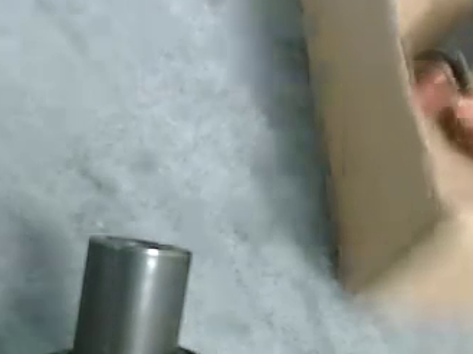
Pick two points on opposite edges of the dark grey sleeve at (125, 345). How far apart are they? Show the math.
Physical size ≈ 1.9 cm
Edge pixels: (75, 339), (176, 352)
Apparent size = sqrt((176 - 75)^2 + (352 - 339)^2) = 102 px
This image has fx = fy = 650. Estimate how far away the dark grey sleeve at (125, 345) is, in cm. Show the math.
Depth = focal length * physical size / apparent size = 650 * 1.9 / 102 = 12.1 cm
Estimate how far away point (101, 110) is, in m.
0.186
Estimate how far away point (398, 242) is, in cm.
14.6
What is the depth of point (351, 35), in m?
0.174
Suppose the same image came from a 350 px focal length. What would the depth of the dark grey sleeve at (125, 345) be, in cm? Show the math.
Depth = focal length * physical size / apparent size = 350 * 1.9 / 102 = 6.5 cm
